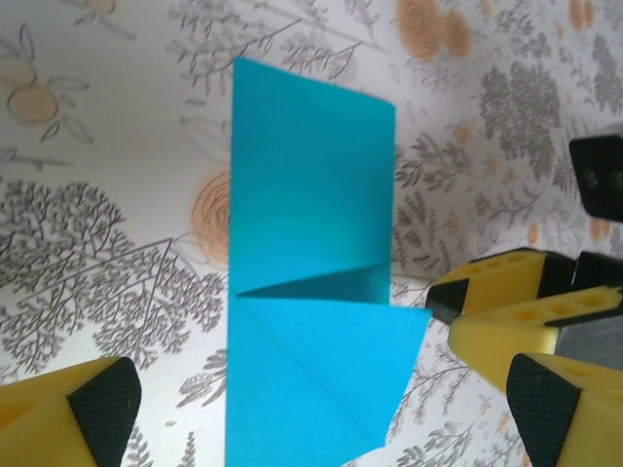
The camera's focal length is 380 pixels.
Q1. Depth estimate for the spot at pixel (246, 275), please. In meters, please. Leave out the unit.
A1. 0.163

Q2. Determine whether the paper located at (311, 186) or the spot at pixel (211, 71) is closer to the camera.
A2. spot at pixel (211, 71)

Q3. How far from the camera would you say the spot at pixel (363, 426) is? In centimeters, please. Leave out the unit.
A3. 20.8

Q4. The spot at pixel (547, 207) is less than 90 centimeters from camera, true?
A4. yep

